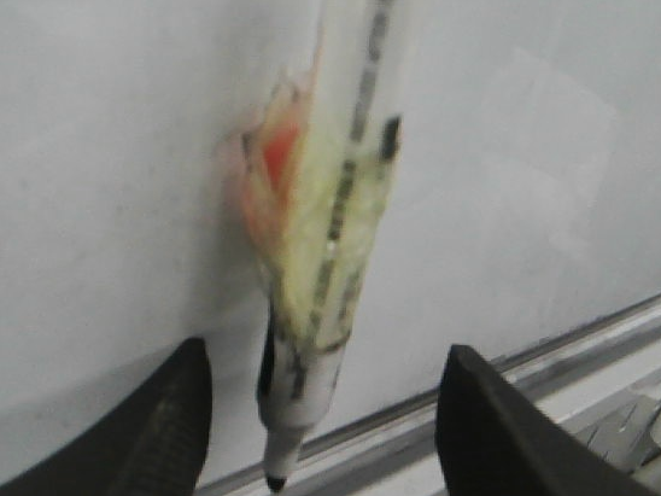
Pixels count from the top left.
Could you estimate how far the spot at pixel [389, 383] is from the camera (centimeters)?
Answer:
17.5 centimeters
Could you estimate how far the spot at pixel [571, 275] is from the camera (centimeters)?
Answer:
20.5 centimeters
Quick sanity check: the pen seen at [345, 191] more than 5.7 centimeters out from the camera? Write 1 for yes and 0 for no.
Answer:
1
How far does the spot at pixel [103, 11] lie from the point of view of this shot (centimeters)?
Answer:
7.9 centimeters
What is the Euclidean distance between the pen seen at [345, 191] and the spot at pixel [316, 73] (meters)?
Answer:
0.017 meters
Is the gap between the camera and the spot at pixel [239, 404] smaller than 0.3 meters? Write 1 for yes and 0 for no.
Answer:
1
